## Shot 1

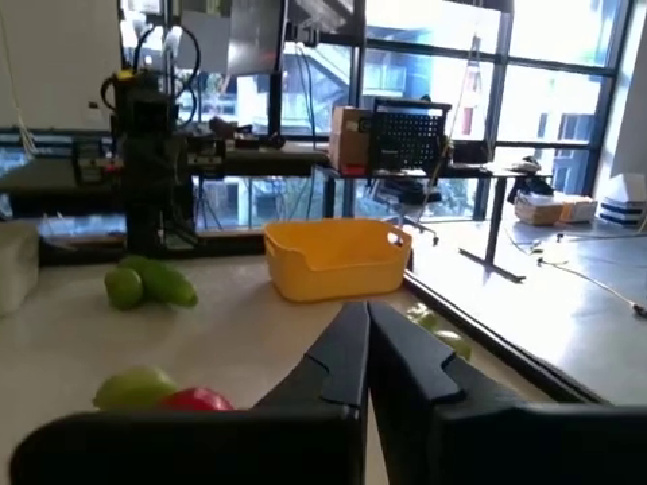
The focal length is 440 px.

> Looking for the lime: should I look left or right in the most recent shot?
Left
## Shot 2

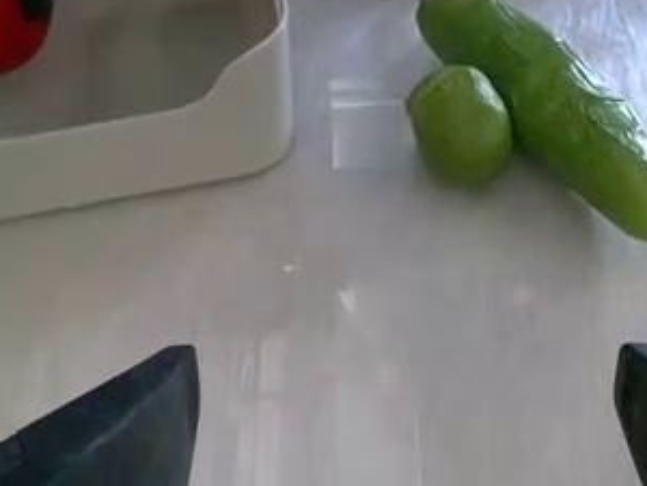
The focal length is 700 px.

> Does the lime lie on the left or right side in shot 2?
Right
